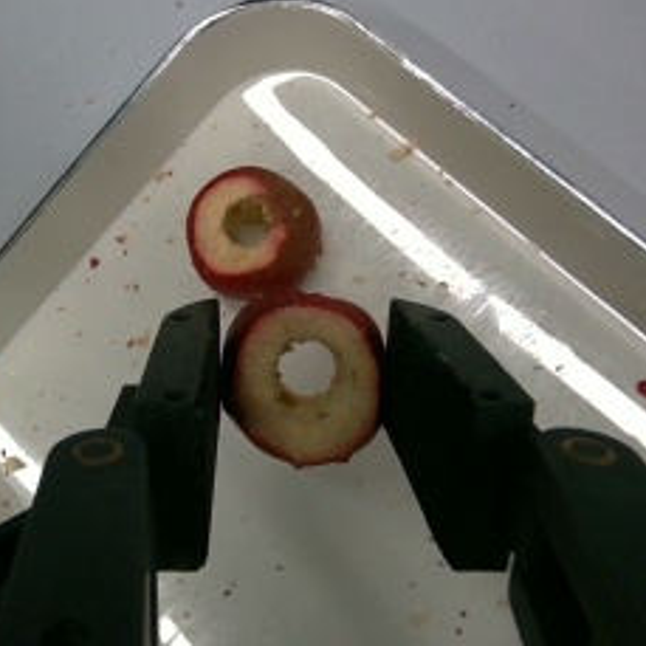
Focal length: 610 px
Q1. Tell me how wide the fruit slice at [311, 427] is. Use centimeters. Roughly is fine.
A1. Roughly 2 cm.

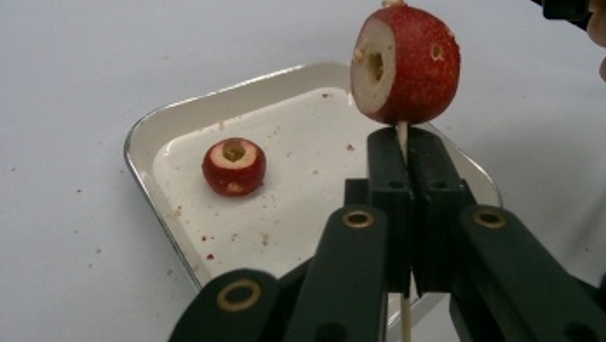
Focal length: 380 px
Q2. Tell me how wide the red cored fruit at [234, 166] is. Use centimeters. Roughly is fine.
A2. Roughly 3 cm.

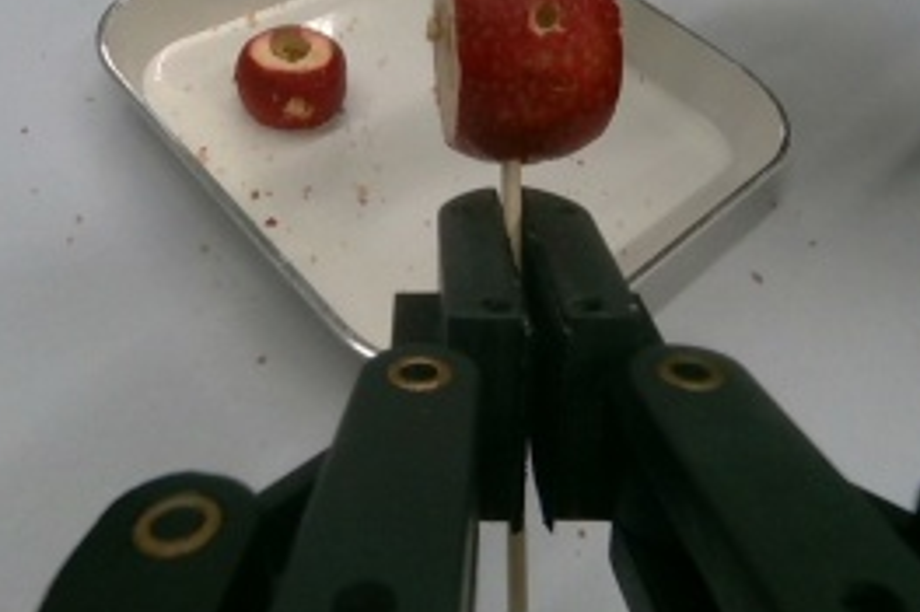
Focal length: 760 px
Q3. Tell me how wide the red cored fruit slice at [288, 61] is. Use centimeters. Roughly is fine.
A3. Roughly 3 cm.

